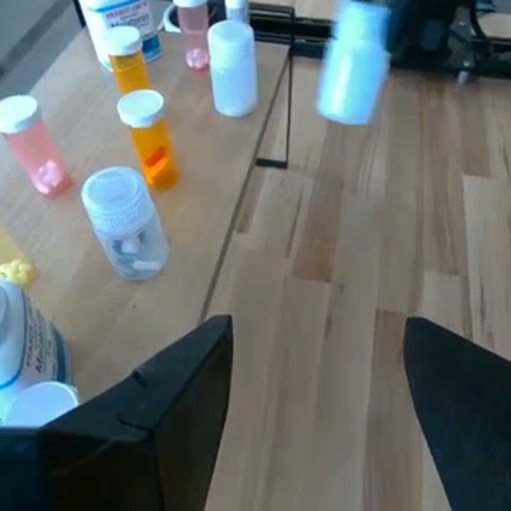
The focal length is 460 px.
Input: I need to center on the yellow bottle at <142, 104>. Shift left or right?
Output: Left
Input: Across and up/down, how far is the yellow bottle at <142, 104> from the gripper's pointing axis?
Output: 0.095m to the left and 0.049m up
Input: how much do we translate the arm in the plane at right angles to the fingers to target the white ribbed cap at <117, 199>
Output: 0.094m to the left and 0.006m up
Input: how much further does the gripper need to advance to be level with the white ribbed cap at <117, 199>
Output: 0.126m
